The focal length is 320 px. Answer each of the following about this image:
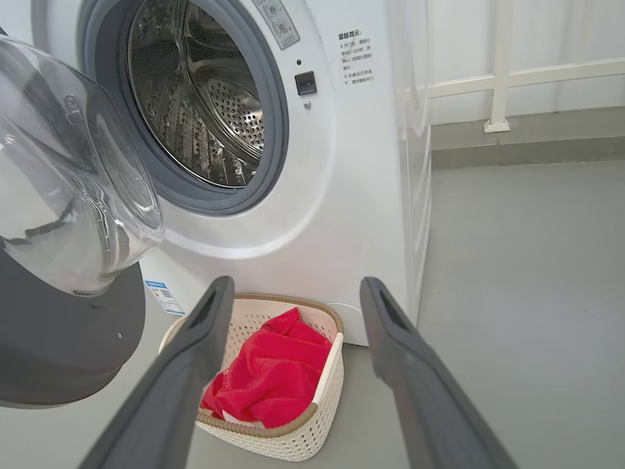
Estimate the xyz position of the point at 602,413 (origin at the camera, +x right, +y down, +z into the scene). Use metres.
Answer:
(0.403, 0.248, 0.438)

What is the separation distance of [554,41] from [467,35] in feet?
0.81

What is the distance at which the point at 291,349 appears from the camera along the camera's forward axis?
51.0 centimetres

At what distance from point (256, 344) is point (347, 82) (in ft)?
1.34

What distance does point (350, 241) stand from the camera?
18.15 inches

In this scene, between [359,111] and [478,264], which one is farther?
[478,264]

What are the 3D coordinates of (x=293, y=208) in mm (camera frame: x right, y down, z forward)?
(-29, -38, 480)

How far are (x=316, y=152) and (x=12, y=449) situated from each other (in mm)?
838

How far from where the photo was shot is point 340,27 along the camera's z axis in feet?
1.04

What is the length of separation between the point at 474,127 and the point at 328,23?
3.507 ft

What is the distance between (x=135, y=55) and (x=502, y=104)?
1.09 meters

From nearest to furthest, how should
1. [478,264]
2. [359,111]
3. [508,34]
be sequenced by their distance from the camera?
[359,111] → [478,264] → [508,34]

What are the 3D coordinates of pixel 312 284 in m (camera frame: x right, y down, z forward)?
(0.000, 0.086, 0.542)

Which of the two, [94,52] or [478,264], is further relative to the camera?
[478,264]

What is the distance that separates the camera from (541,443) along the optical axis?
1.383 ft

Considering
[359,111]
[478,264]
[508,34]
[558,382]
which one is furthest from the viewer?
[508,34]

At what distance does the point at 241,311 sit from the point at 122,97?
42.9 centimetres

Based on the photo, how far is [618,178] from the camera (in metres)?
0.94

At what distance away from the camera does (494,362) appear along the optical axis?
0.54 m

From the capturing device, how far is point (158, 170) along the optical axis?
570 mm

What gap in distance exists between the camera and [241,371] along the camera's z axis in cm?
49.0

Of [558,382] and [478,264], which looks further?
[478,264]

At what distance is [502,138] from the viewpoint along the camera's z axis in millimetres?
1124
